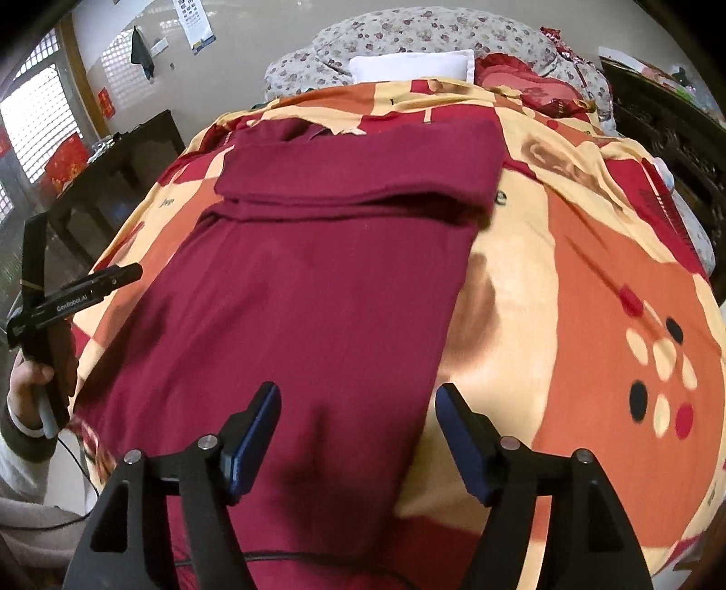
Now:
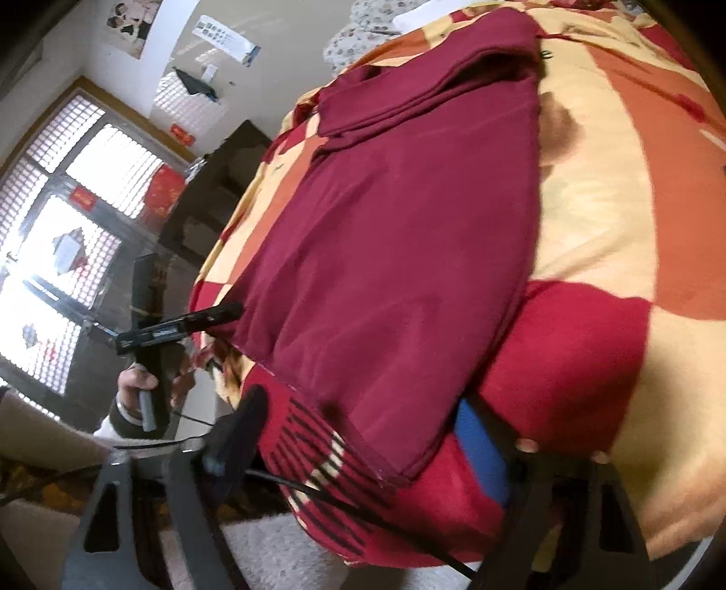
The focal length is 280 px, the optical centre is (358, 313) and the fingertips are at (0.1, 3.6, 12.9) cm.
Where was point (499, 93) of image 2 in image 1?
[427, 238]
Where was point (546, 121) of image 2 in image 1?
[464, 300]
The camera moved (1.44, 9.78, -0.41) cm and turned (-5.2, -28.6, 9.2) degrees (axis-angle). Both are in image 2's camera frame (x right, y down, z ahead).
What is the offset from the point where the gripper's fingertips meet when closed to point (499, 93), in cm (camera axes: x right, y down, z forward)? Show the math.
Same point in image 1: (427, 238)
Lens distortion: too large to triangulate
Estimated depth ~ 16.2 cm
Right of the camera ~ 12.3 cm
Down from the camera ~ -19.1 cm
From the fingertips = (right, down, depth) - fingertips = (12.3, -19.1, 16.2) - (0.1, 3.6, 12.9) = (12.2, -22.7, 3.3) cm
Would closing now pinch that exact spot? no
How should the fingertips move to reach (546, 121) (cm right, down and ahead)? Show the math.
Same point in image 1: (464, 300)
Lens distortion: too large to triangulate
Estimated depth ~ 13.4 cm
Right of the camera ~ 13.9 cm
Down from the camera ~ -14.2 cm
From the fingertips = (right, down, depth) - fingertips = (13.9, -14.2, 13.4) - (0.1, 3.6, 12.9) = (13.8, -17.8, 0.5) cm
Would closing now pinch that exact spot? no
